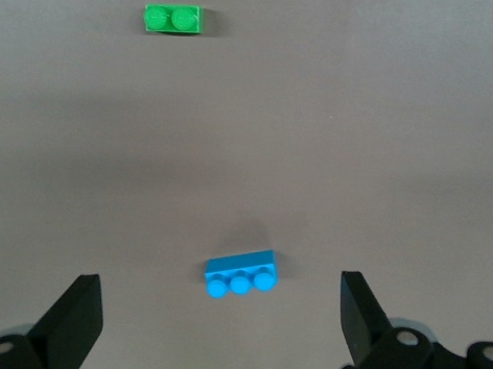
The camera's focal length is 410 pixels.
The blue brick at (x=237, y=273) measures 5.0 cm across.
From the viewpoint of this photo, the blue brick at (x=237, y=273) is 54.4 cm away.
A ruler laid along the blue brick at (x=237, y=273) would read about 9.4 cm.
